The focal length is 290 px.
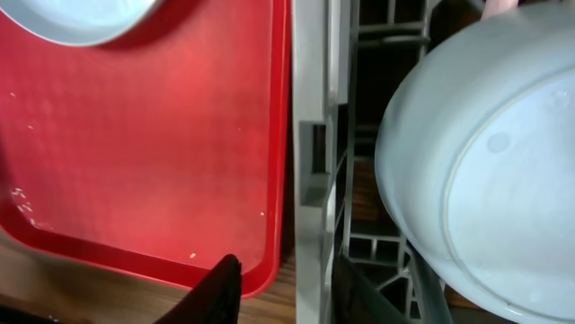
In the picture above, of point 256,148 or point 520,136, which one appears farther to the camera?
point 256,148

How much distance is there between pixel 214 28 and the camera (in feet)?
0.616

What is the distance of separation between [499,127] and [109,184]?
0.899 ft

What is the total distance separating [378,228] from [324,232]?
9.7 cm

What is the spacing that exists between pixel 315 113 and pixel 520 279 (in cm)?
8.1

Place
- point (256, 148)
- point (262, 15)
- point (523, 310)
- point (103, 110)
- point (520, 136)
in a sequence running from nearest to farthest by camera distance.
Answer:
1. point (520, 136)
2. point (523, 310)
3. point (262, 15)
4. point (256, 148)
5. point (103, 110)

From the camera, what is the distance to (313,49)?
85mm

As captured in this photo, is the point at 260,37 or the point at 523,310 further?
the point at 260,37

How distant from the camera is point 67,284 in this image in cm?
31.5

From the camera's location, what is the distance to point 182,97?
20.8 centimetres

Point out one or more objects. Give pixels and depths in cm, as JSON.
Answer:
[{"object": "pale blue bowl", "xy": [486, 162], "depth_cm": 7.8}, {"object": "red tray", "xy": [162, 135], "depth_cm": 22.2}]

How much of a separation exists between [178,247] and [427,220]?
0.218m

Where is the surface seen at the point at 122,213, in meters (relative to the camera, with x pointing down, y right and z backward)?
(0.047, -0.144, -0.257)

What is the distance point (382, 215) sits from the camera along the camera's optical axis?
0.194 meters

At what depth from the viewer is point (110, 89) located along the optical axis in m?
0.222

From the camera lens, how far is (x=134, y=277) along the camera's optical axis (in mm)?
282

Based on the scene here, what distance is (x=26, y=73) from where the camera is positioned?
23.9 cm

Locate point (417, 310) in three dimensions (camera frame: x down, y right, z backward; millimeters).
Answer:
(100, 89, -194)
